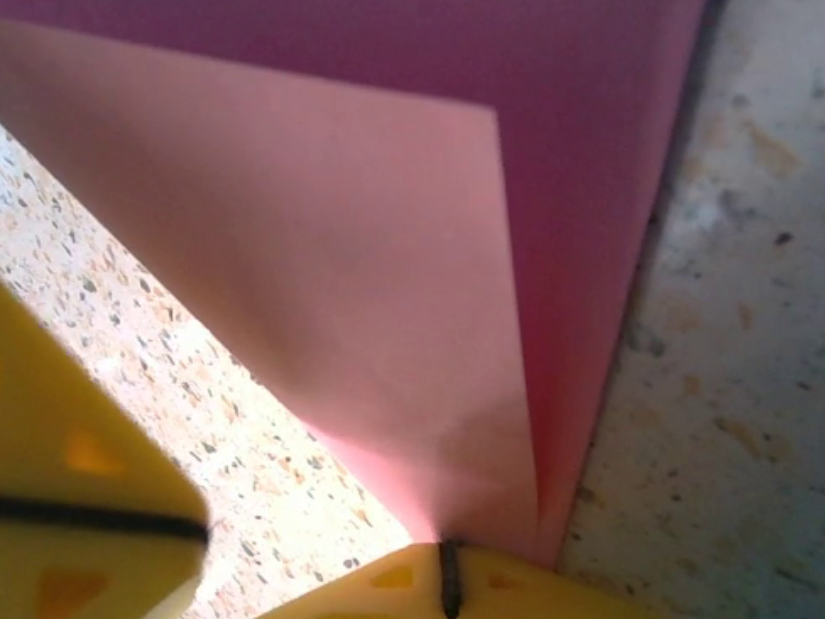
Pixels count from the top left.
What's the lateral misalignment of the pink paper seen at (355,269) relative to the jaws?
left by 0.009 m
